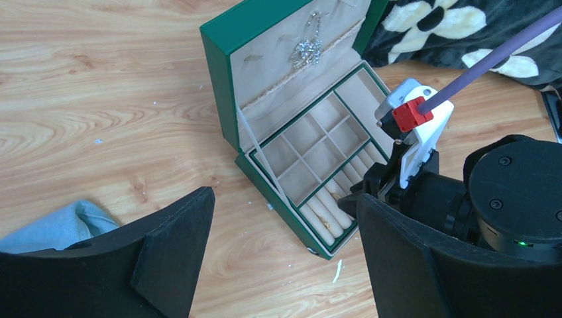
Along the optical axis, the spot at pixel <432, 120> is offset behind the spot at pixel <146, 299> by 13.2 centimeters.
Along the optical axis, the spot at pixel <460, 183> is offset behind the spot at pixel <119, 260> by 17.0 centimeters.
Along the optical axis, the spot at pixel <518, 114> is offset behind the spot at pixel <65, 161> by 22.7 centimeters.
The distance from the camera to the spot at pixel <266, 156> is 35.5 centimeters.
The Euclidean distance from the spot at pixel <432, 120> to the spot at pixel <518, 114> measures 50.7 centimeters.
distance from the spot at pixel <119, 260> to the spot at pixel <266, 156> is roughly 29.0 centimeters
